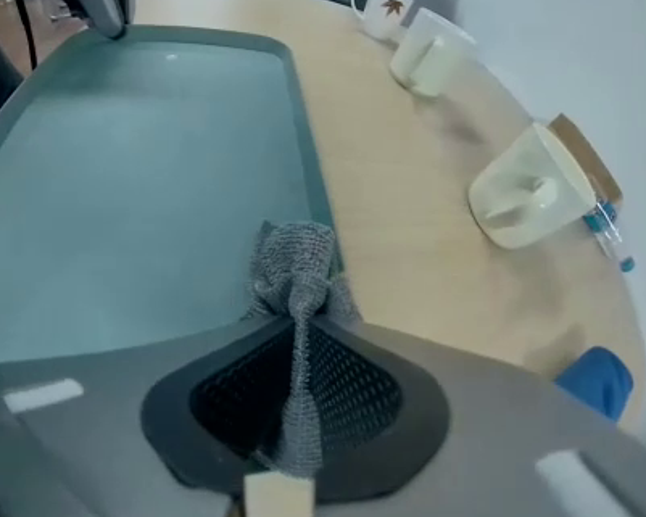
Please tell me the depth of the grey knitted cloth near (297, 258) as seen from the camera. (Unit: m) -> Close to 0.122 m.
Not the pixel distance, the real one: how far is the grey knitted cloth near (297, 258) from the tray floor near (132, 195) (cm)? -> It comes to 10.2 cm.
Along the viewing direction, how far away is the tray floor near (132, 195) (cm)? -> Depth: 11.2 cm.
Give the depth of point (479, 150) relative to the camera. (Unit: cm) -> I'd say 25.8 cm.
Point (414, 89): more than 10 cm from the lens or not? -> Yes.
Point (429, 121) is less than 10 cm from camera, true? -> No.
